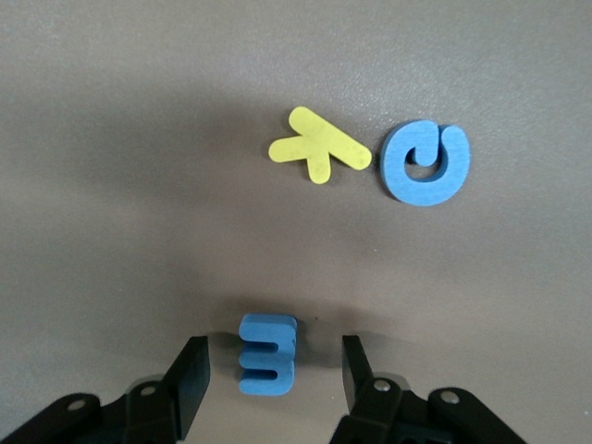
depth to the blue round letter at (425,162) (centimeters) = 13
pixel (383,109) depth from viewpoint (centimeters) = 13
3D distance between the blue round letter at (425,162) and pixel (247,412) (centimeters) = 14
estimated depth of pixel (189,242) (centimeters) = 15
pixel (246,343) distance from lens (centimeters) = 16
pixel (231,65) distance from lens (centimeters) = 13
